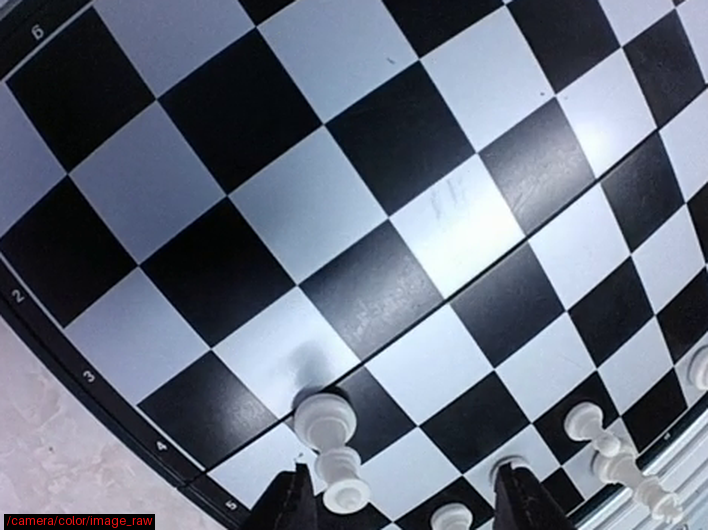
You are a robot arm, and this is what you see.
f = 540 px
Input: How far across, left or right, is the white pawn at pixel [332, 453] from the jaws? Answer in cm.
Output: 1.9 centimetres left
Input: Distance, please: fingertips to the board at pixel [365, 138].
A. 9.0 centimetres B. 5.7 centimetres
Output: A. 9.0 centimetres
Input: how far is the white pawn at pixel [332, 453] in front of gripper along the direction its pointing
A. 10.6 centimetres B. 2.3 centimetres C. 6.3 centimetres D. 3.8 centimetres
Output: D. 3.8 centimetres
